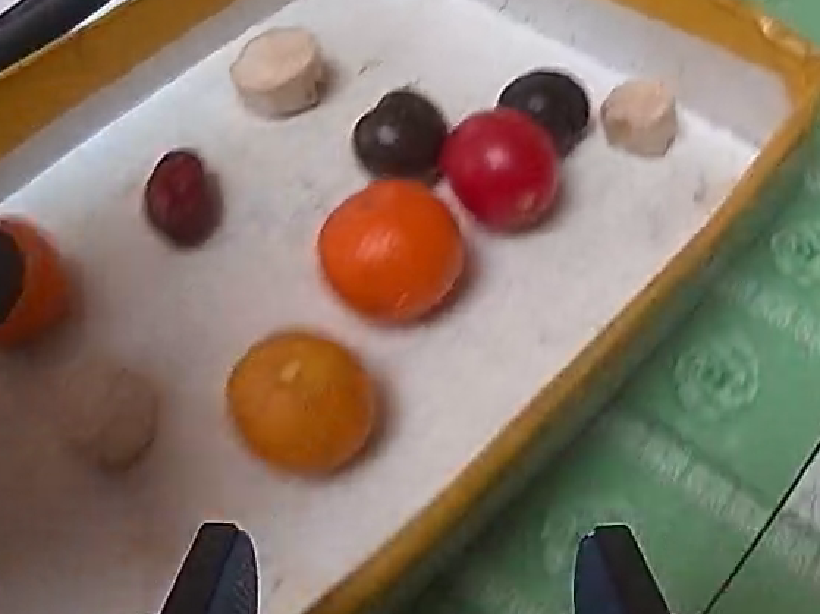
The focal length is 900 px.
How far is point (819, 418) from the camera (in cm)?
19.5
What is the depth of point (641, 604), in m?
0.096
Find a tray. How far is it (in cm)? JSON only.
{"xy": [449, 0], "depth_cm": 29.7}
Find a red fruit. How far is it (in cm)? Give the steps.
Location: (498, 158)
Endpoints: (467, 119), (541, 217)
Size in the image = √((541 - 467)² + (217 - 119)²) = 123 px
Actual size ≈ 3.1 cm
Distance = focal length · actual size / size in the image = 900 · 3.1 / 123 = 22.7 cm
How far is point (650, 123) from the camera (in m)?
0.236
